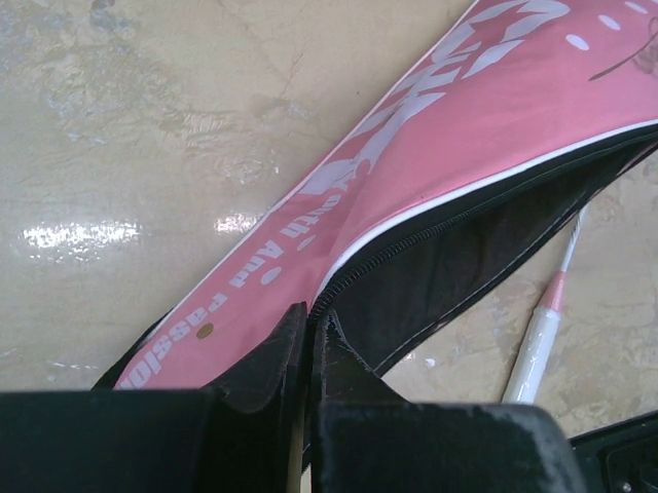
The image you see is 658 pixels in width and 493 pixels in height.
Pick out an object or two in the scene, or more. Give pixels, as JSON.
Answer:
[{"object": "bag", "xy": [452, 149]}]

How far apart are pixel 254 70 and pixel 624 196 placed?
425 mm

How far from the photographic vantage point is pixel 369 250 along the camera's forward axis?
13.5cm

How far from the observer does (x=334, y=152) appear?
13.75 inches

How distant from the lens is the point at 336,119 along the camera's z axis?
356mm

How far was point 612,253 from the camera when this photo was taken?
1.444 ft

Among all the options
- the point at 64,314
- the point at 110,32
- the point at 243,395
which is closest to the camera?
the point at 243,395

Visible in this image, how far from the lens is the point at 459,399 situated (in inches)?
14.64

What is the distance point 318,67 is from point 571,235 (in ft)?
1.027

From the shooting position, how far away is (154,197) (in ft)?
1.008

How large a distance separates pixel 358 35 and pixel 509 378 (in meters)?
0.358

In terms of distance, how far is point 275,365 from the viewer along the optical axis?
9.0 cm

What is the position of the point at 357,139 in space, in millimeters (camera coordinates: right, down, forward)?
(19, -95, 345)

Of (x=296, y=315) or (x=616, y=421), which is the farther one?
(x=616, y=421)

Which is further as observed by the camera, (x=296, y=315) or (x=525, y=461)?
(x=296, y=315)

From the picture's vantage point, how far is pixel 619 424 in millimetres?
425

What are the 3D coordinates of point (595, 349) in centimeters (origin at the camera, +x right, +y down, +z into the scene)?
(27.8, 10.7, 42.4)

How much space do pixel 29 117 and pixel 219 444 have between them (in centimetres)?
34.4
